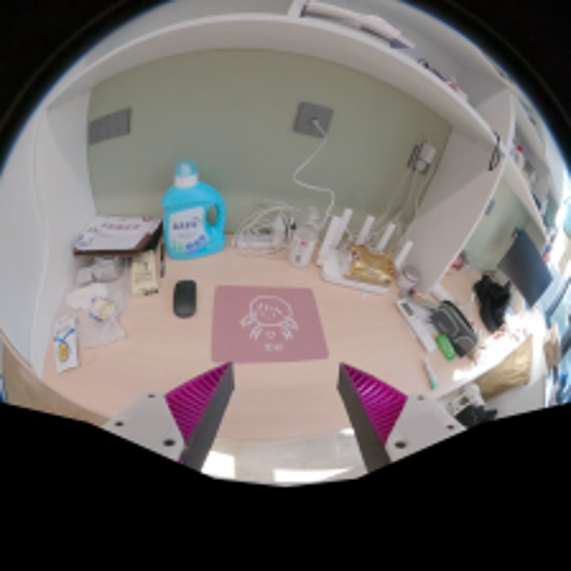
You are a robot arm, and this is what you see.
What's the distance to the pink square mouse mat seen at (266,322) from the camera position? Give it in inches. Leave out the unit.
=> 20
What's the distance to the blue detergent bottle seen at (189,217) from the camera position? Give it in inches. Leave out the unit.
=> 20
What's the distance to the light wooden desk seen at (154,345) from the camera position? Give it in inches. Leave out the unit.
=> 16
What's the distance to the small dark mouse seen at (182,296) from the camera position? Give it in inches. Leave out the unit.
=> 19
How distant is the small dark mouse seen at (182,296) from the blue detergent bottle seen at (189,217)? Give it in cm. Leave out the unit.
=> 20
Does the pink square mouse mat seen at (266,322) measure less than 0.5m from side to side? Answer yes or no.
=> Yes
